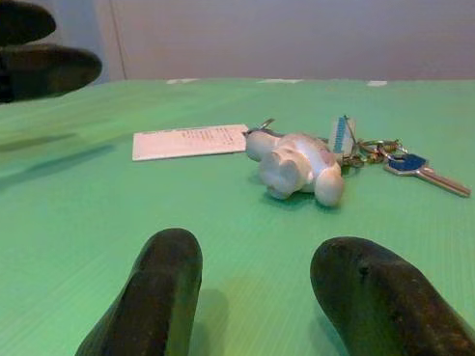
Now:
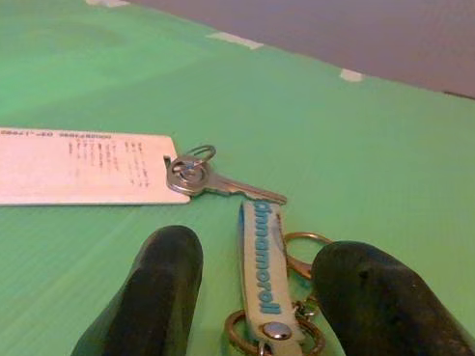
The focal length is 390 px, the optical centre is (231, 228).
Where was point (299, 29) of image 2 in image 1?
[335, 69]
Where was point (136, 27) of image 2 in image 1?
[207, 86]
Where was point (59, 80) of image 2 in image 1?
[165, 114]
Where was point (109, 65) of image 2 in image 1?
[194, 104]
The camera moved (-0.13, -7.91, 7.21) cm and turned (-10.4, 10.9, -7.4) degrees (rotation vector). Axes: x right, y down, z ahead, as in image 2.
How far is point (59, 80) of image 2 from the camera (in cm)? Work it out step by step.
Same point in image 1: (165, 114)
Lens distortion: small
Without the rotation = (165, 114) rotated by (10.4, -10.9, 7.4) degrees = (99, 9)
Parallax in y = 9 - 80 = -71 px
Pixels from centre = 9 - 228 = -219 px
Depth = (focal length · move down - pixels from centre · move ahead) / parallax = (390 · (-7.91) - (-219) · 7.21) / (-71) = (-3084.9 - (-1578.99)) / (-71) = -1505.91 / (-71) = 21.2 cm
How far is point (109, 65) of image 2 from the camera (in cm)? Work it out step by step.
Same point in image 1: (194, 104)
Lens distortion: small
Without the rotation = (194, 104) rotated by (10.4, -10.9, 7.4) degrees = (134, 5)
Parallax in y = 5 - 65 = -60 px
Pixels from centre = 5 - 228 = -223 px
Depth = (focal length · move down - pixels from centre · move ahead) / parallax = (390 · (-7.91) - (-223) · 7.21) / (-60) = (-3084.9 - (-1607.83)) / (-60) = -1477.07 / (-60) = 24.6 cm
